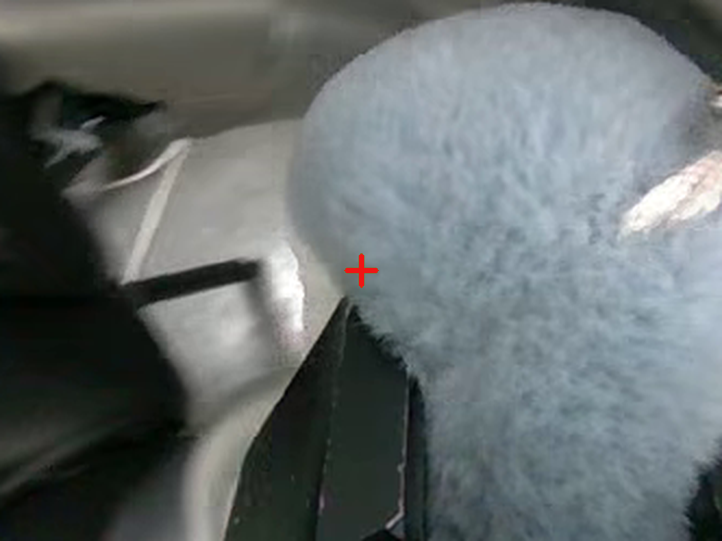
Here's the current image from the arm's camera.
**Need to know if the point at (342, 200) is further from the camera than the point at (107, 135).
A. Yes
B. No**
B. No

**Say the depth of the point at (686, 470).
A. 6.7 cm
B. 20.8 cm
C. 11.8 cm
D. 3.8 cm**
A. 6.7 cm

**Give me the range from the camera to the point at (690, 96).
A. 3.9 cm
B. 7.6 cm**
B. 7.6 cm

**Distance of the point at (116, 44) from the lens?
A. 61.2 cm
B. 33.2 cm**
B. 33.2 cm

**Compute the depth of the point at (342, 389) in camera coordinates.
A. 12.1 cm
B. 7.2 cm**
B. 7.2 cm

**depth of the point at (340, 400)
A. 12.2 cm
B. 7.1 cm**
B. 7.1 cm

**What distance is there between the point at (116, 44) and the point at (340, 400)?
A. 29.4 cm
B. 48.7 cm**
A. 29.4 cm

